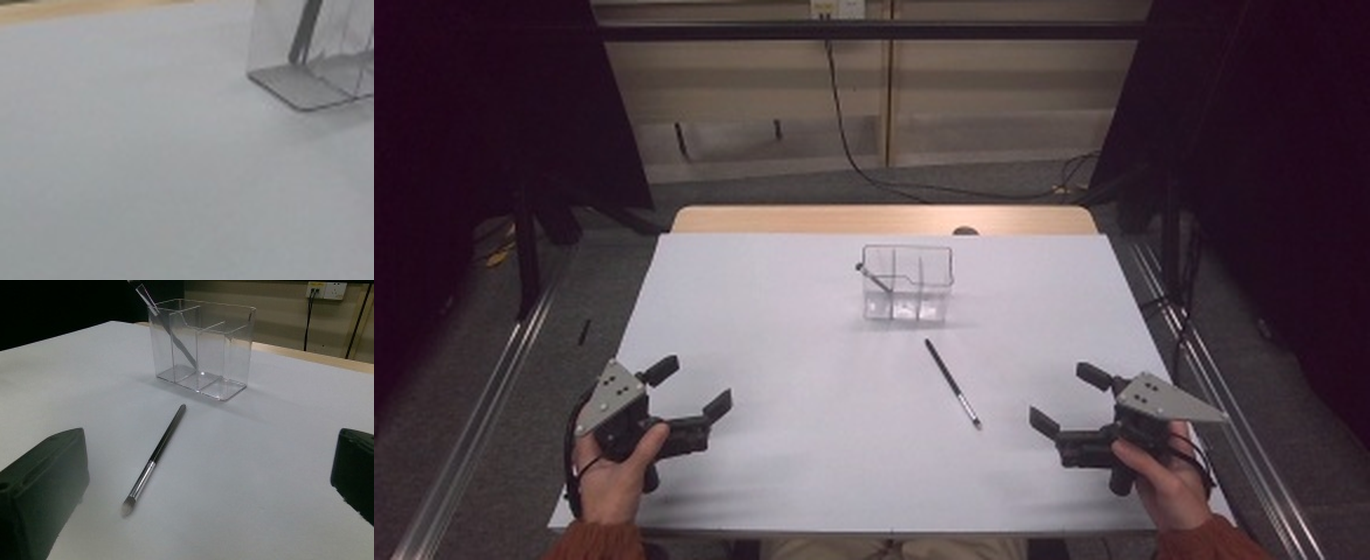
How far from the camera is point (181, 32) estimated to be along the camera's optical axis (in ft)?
1.478

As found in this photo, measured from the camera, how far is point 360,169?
1.032 ft

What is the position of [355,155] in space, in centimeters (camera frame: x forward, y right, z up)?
(32.5, 8.8, -0.8)

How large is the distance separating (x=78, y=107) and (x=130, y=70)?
5.8 cm

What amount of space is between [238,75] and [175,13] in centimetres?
11.3

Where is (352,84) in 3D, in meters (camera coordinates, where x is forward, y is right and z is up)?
(0.369, 0.098, 0.033)

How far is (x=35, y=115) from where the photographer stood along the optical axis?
0.333 m

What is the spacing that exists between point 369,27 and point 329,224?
0.437 feet

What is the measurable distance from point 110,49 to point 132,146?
0.396 ft

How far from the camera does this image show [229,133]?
13.19 inches

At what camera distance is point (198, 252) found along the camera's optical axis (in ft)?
0.820

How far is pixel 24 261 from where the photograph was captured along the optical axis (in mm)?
237

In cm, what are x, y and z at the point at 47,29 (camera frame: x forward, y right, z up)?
(43.2, -9.7, 7.6)

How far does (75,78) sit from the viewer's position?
0.374 metres

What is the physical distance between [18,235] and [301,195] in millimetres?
129

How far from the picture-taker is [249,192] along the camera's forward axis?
11.34 inches

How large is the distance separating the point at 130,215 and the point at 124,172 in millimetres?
32

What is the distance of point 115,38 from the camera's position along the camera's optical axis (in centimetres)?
43.0
